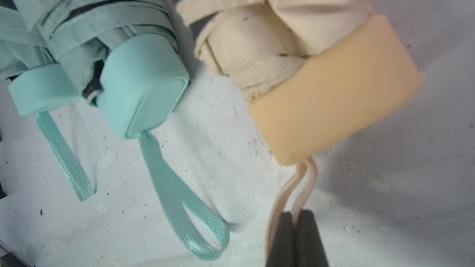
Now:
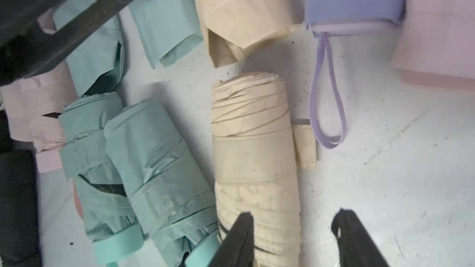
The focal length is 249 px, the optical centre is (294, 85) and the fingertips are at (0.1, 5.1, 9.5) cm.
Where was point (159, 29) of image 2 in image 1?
out of view
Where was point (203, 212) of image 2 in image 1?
[131, 5]
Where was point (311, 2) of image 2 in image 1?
out of view
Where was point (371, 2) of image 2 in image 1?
out of view
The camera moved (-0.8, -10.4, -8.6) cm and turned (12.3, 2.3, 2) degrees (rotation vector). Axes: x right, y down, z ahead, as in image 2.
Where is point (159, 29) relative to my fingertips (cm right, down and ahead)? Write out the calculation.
Same point in image 1: out of view, so can't triangulate
Estimated depth: about 22.8 cm
Right of the camera: about -12.4 cm
Down from the camera: about -4.8 cm
From the fingertips = (right, down, depth) - fingertips = (-12.4, -4.8, 22.8) - (0.1, 5.1, 9.5) = (-12.5, -9.9, 13.3) cm
Between the fingers? no
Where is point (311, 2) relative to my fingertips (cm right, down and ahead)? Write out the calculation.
Same point in image 1: out of view, so can't triangulate
Estimated depth: about 14.2 cm
Right of the camera: about 1.0 cm
Down from the camera: about -4.4 cm
From the fingertips = (right, down, depth) - fingertips = (1.0, -4.4, 14.2) - (0.1, 5.1, 9.5) = (0.9, -9.5, 4.7) cm
Between the fingers? no
